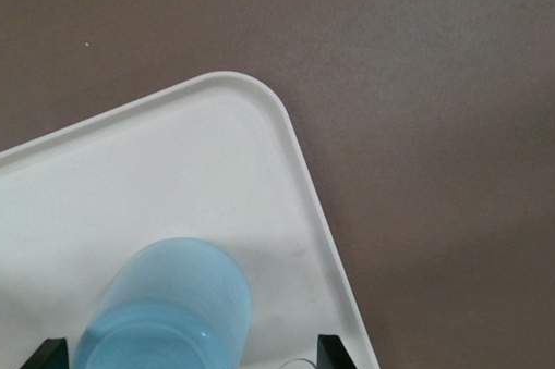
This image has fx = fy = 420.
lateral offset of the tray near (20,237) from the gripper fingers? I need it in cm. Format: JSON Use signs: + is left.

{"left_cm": 9.8}

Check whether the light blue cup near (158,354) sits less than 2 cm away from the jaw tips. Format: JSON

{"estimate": false}

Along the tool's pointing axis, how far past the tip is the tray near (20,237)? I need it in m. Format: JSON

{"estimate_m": 0.064}

